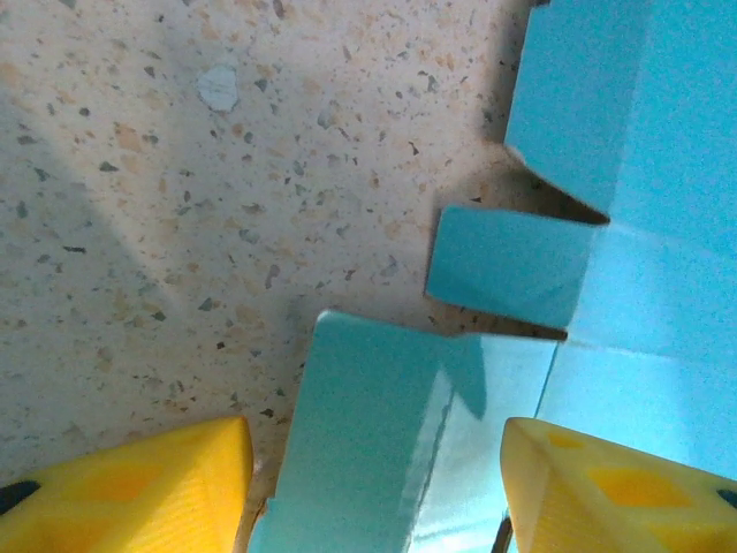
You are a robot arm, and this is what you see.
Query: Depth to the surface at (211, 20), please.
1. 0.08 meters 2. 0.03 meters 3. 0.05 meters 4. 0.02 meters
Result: 1. 0.08 meters
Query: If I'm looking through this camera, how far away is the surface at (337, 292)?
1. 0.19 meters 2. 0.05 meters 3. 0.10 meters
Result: 3. 0.10 meters
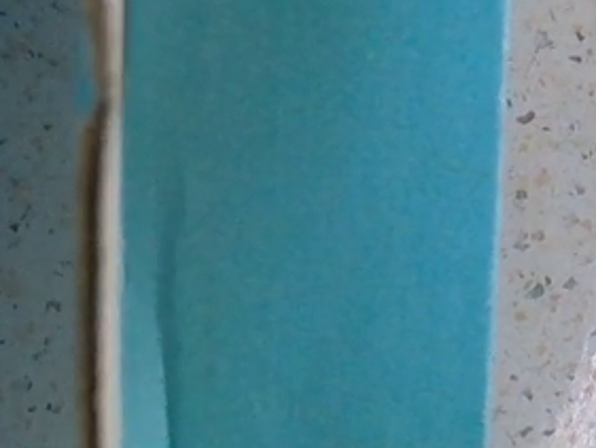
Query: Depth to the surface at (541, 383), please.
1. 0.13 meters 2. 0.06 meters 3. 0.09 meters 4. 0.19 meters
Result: 4. 0.19 meters
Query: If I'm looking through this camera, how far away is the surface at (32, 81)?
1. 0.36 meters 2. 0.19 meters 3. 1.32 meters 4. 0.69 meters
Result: 2. 0.19 meters
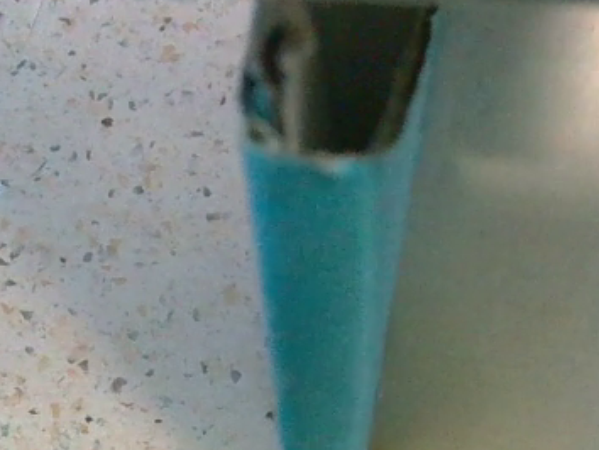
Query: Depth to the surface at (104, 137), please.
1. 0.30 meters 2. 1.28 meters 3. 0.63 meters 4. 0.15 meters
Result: 4. 0.15 meters
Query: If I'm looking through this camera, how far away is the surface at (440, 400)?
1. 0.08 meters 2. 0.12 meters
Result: 2. 0.12 meters
